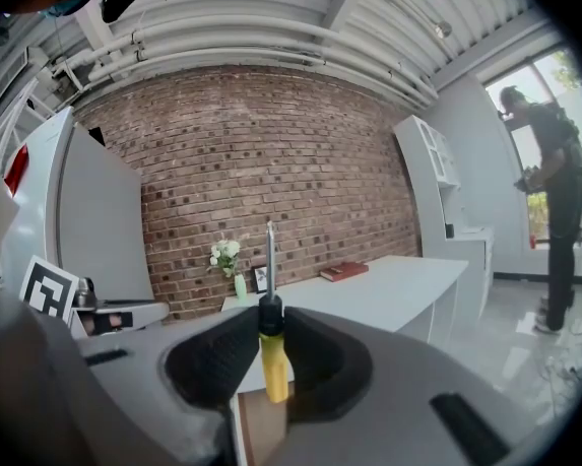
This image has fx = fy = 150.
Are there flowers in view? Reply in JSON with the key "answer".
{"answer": "yes"}

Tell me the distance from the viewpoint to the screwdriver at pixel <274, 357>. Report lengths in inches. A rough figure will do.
4in

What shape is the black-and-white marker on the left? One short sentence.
The marker is square.

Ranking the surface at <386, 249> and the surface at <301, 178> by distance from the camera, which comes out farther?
the surface at <386, 249>

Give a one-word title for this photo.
Workshop

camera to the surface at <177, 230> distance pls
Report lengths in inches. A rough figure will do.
28in

